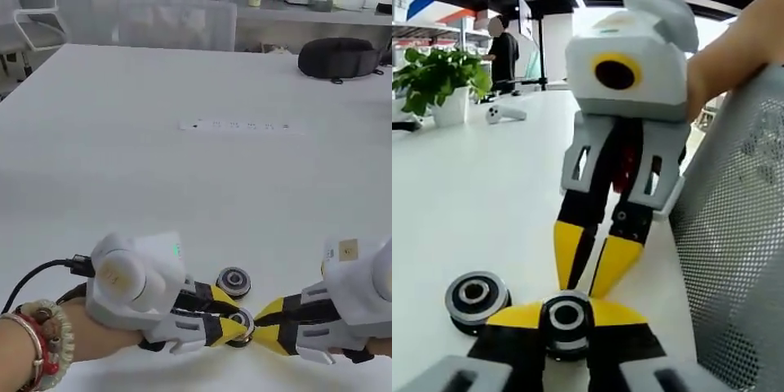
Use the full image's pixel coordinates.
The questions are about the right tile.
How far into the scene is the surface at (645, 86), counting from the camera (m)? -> Estimated at 0.122 m.
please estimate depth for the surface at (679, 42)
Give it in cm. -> Estimated at 11.0 cm.
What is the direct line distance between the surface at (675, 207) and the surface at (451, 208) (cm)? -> The distance is about 26.1 cm.
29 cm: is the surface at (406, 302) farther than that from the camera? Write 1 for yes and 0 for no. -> 0
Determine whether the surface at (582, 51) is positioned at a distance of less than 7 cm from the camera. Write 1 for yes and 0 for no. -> 0
